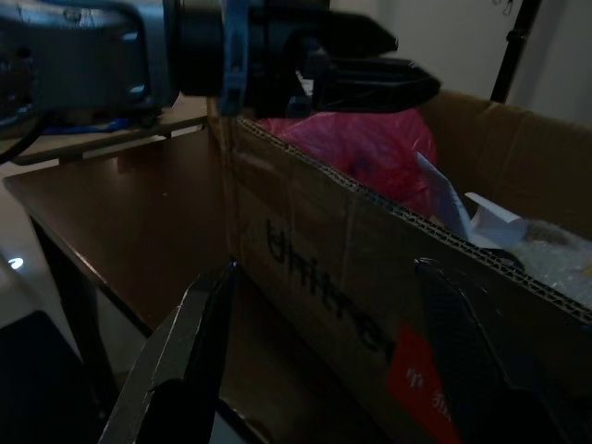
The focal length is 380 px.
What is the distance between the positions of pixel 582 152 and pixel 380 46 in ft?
0.801

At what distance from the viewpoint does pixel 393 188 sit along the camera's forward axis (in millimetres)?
310

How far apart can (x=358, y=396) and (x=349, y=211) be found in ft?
0.501

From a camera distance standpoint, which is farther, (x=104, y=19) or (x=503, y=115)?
(x=503, y=115)

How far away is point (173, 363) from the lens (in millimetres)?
68

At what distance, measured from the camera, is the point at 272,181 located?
27.7cm

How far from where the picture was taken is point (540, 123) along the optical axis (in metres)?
0.347

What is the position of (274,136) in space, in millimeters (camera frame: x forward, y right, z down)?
(260, -15, -57)

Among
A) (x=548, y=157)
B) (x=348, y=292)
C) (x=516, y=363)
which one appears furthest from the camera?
(x=548, y=157)

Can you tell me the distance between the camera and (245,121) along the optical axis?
0.948 feet

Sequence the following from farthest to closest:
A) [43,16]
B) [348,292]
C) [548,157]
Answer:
[548,157], [348,292], [43,16]

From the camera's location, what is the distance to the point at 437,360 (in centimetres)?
9.1

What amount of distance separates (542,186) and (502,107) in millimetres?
87

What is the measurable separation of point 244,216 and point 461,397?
0.278 metres

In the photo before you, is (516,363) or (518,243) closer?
(516,363)

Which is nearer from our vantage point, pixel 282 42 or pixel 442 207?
pixel 282 42

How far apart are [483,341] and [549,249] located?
11.04 inches

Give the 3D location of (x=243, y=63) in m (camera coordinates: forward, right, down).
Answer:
(0.180, -0.025, -0.075)

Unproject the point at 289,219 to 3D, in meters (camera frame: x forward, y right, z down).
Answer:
(0.272, -0.004, 0.002)

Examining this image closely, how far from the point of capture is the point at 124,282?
1.329ft

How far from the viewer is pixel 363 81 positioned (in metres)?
0.181

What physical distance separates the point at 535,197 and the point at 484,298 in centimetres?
34.9

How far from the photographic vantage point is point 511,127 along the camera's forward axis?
367mm
